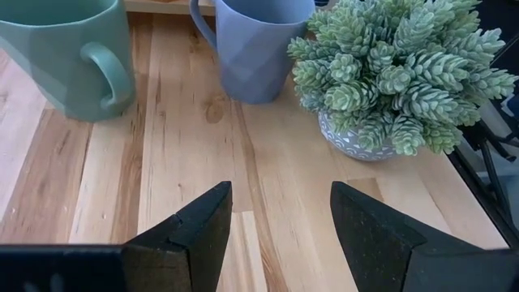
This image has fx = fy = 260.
Q: As the picture shows it, must the potted spiky plant at column 395, row 77 be moved right or left so that it lines up with the unmoving gripper?
A: Left.
Q: Which horizontal direction in the frame should the gripper slide to get away from the green mug at column 66, row 36?
A: Right.
Q: Looking at the picture, would you say the blue-grey mug at column 258, row 24 is left or right of the green mug at column 66, row 36?
A: Right.
